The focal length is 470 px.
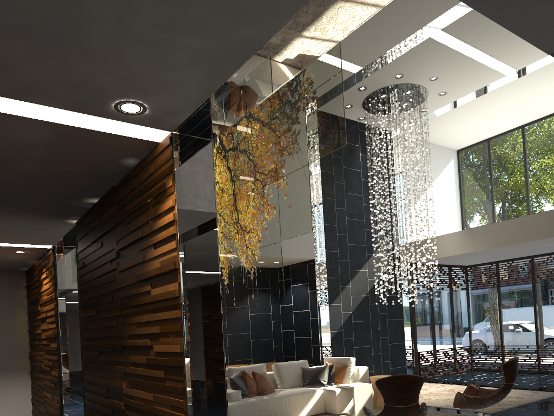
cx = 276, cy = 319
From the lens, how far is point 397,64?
27.0 feet

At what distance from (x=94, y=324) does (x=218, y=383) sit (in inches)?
88.3

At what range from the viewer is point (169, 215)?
3186 millimetres

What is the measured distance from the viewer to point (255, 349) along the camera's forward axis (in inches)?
398

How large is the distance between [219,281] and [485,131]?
10.7 metres

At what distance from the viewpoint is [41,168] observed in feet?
12.1

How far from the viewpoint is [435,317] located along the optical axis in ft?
38.4

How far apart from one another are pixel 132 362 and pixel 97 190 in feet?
5.41

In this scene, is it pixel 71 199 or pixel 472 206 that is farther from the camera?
pixel 472 206

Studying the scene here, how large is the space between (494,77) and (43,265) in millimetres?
8774

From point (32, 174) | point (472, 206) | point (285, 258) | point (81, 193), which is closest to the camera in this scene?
point (32, 174)

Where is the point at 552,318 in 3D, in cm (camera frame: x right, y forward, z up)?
(637, 1079, 5)

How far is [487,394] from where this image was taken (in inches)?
238

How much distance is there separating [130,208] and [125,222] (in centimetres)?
20

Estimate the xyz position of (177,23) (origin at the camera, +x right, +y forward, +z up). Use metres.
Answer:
(-0.44, 2.05, 1.30)

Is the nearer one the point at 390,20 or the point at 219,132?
the point at 219,132

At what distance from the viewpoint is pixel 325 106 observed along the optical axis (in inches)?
146

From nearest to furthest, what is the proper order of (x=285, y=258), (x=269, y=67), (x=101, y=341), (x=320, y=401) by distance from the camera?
(x=269, y=67) < (x=101, y=341) < (x=320, y=401) < (x=285, y=258)

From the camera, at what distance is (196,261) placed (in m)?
3.21

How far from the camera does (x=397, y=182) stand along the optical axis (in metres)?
9.02

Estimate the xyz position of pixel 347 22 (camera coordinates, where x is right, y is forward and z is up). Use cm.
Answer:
(32, 211, 135)

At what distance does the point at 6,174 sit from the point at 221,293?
6.84ft

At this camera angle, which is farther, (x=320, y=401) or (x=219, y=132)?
(x=320, y=401)
